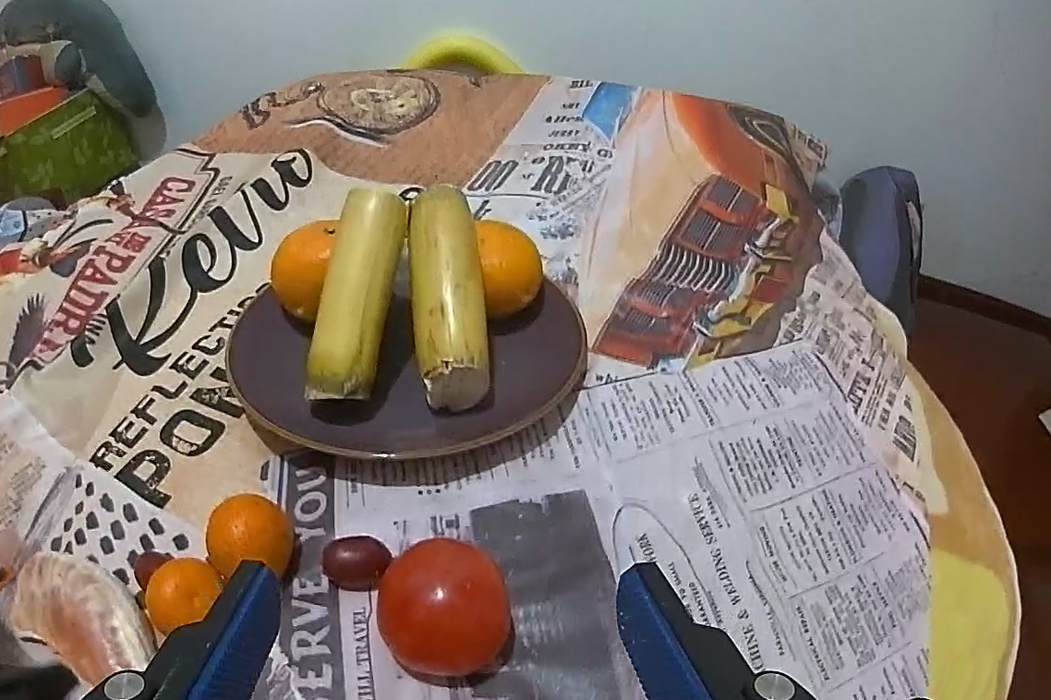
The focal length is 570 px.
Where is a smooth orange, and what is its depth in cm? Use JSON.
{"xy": [300, 262], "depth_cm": 29.8}
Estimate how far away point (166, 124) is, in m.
1.35
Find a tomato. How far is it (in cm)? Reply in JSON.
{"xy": [443, 612], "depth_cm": 17.9}
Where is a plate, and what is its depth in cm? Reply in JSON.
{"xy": [541, 350], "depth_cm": 30.3}
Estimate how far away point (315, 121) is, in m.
0.50
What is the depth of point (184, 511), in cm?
25.1
